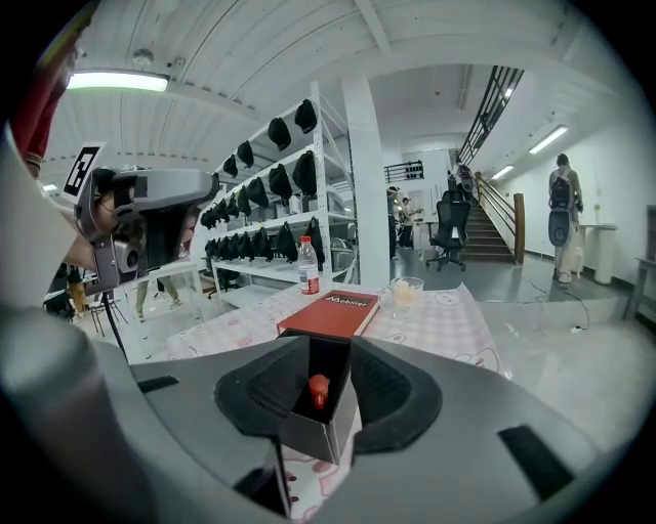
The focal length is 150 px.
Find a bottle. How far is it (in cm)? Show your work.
Position in the image: (309, 266)
Opposite edges: (309, 235), (309, 294)
Span in the image = 294 - 235 = 59 px
Real span ≈ 19.5 cm
Distance from the camera = focal length × real span / span in the image = 150 × 19.5 / 59 = 49.6 cm
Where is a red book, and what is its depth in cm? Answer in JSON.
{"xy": [342, 313], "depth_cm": 36.9}
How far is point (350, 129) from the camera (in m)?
1.125
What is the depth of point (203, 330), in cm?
34.5
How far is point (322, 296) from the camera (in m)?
0.487
